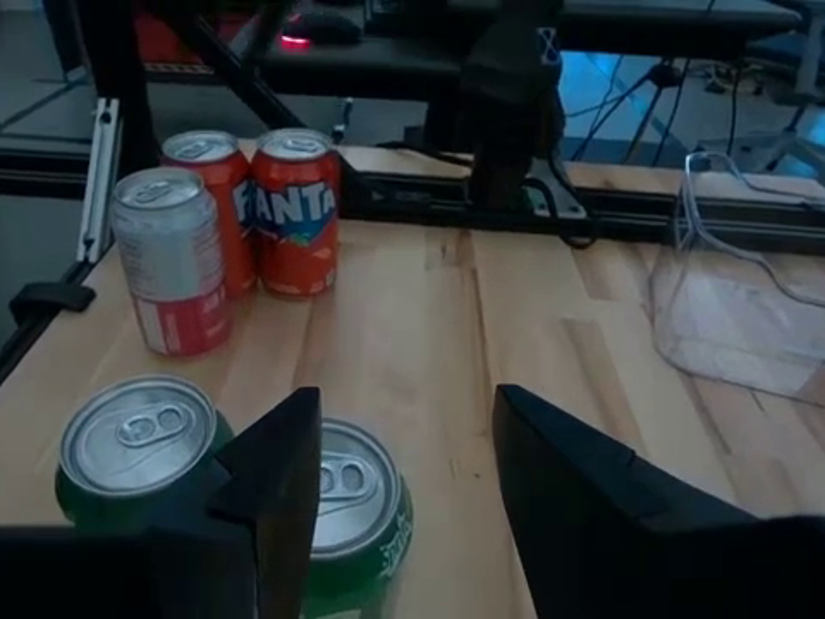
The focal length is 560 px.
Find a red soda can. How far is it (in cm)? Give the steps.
Location: (205, 152)
Edge pixels: (191, 131), (253, 259)
Size in the image = √((253 - 191)² + (259 - 131)²) = 142 px
True size ≈ 10.6 cm
Depth = focal length · true size / size in the image = 560 · 10.6 / 142 = 41.8 cm
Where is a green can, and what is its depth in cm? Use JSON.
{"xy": [148, 430], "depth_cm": 20.1}
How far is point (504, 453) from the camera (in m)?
0.095
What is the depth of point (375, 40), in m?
0.889
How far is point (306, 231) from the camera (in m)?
0.421
